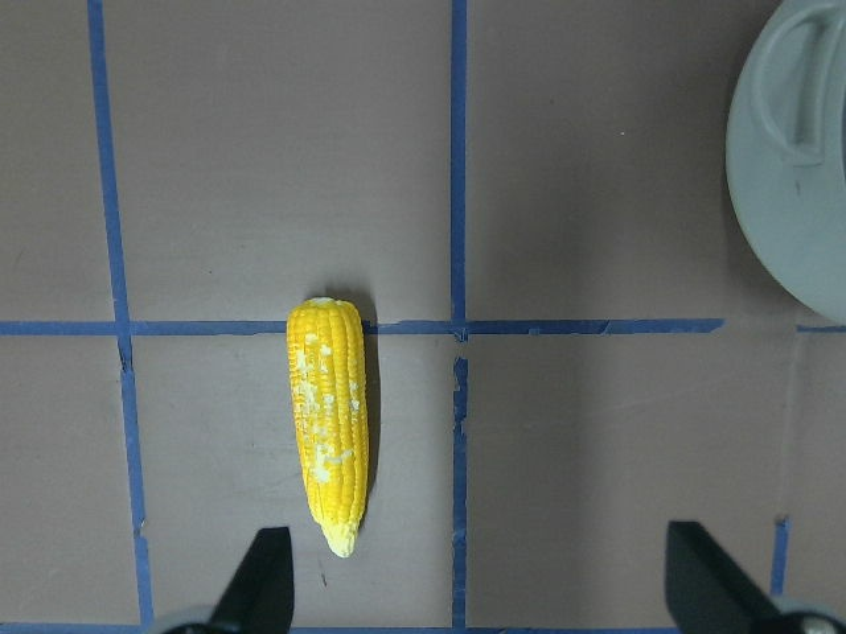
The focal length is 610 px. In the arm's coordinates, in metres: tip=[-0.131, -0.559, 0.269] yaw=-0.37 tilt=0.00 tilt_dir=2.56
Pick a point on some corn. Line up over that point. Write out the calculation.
Corn: pixel (324, 326)
Going straight down, the gripper lands at: (448, 356)
Offset right in the picture ~ -0.079 m
Offset up in the picture ~ 0.029 m
Picture right, in the arm's axes = (cos(yaw), sin(yaw)) = (cos(-0.37), sin(-0.37)) = (0.932, -0.362)
Picture up, in the arm's axes = (-sin(yaw), cos(yaw)) = (0.362, 0.932)
Move = offset right * picture right + offset up * picture up = -0.079 * (0.932, -0.362) + 0.029 * (0.362, 0.932) = (-0.063, 0.056) m
New position = tip + move = (-0.131, -0.559) + (-0.063, 0.056) = (-0.194, -0.503) m
Distance to move = sqrt((-0.063)**2 + 0.056**2) = 0.084 m
Lined up to begin with (within 0.02 m)? 0.084 >= 0.02, so no
